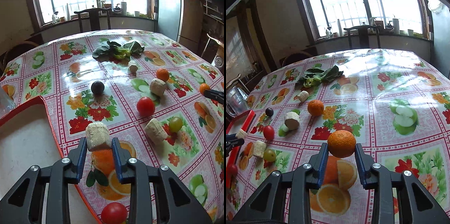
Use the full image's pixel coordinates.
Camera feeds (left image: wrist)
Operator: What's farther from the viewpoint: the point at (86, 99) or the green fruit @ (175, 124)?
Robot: point at (86, 99)
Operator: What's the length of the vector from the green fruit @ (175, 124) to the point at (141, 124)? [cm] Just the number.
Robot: 6.0
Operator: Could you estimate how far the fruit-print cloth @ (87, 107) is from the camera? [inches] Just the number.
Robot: 7.7
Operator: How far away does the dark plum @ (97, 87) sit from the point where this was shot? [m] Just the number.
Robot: 0.198
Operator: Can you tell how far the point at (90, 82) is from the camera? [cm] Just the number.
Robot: 23.5
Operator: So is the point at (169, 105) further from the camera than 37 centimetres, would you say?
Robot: no
